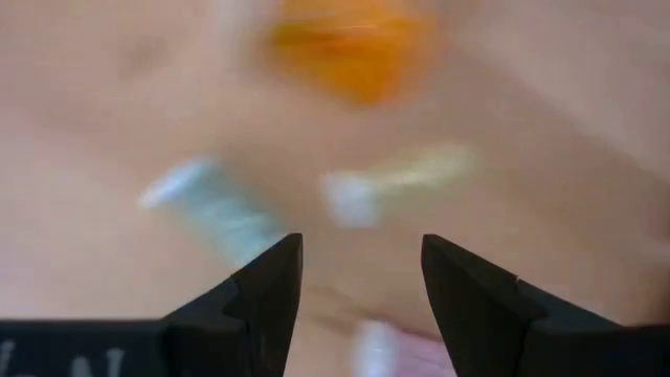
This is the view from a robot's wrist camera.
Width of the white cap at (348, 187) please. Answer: ~0.9 inches.
